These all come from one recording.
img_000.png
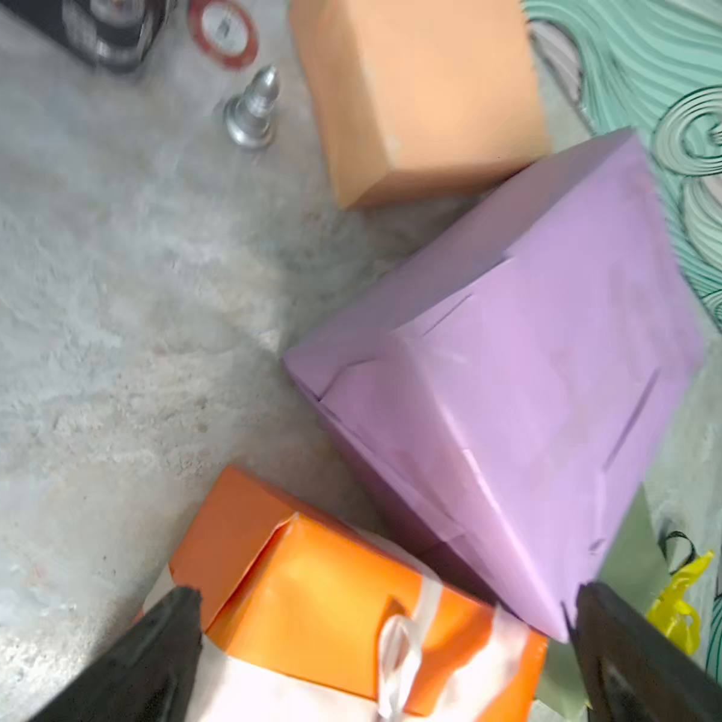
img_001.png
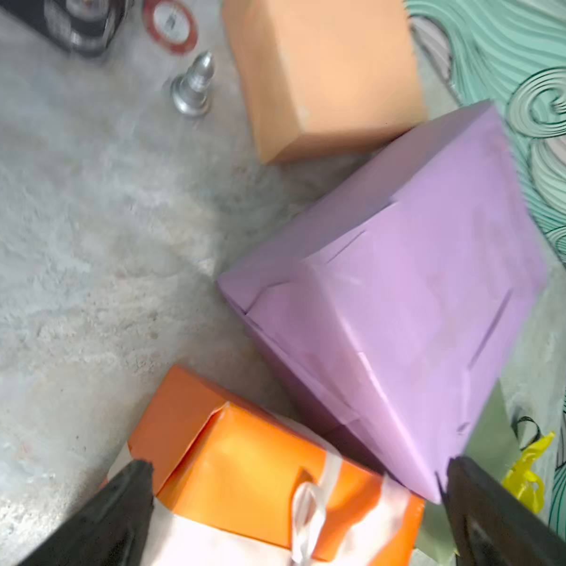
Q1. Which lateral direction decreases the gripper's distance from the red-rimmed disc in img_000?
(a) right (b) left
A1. (b) left

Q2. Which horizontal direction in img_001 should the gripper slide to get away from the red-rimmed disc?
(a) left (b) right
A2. (b) right

